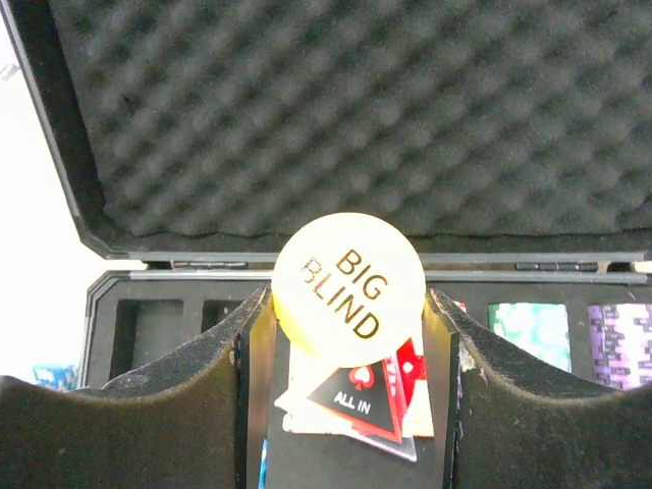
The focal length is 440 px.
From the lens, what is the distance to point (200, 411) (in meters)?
0.07

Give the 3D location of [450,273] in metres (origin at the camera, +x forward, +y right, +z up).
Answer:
(0.232, 0.067, -0.015)

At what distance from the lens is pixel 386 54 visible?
0.21m

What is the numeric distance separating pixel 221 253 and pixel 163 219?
4.3 cm

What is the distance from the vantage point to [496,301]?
227 mm

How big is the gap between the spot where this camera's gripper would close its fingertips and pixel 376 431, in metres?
0.09

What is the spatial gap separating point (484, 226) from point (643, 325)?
0.294 feet

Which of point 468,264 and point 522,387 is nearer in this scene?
point 522,387

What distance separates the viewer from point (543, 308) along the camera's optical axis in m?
0.21

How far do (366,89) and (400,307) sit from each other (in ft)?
0.42

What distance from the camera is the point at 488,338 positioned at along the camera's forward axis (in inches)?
3.80

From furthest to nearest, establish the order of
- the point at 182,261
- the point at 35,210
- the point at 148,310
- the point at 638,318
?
the point at 35,210, the point at 148,310, the point at 182,261, the point at 638,318

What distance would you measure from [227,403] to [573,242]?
0.21 meters

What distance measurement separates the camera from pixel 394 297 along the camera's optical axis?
14.0 centimetres

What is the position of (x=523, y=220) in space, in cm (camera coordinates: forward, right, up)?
(23.6, 10.8, 1.3)

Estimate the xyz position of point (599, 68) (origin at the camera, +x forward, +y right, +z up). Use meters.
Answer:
(0.202, 0.130, 0.084)

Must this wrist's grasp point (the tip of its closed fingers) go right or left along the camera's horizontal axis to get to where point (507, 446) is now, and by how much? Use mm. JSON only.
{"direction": "right", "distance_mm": 18}

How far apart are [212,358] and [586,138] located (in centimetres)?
21.5

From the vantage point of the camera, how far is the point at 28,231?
0.33 metres

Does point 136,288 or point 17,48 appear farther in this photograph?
point 136,288

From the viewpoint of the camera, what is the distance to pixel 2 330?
1.049ft

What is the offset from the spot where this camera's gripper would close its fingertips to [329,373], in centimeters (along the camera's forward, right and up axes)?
(6.8, -0.6, -4.6)

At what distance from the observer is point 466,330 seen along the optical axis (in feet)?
0.33

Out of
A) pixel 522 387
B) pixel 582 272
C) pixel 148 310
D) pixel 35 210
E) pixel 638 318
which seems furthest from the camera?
pixel 35 210

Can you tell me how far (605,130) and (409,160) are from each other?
100mm

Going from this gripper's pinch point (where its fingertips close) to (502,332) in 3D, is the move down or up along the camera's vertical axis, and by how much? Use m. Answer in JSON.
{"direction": "down", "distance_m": 0.026}
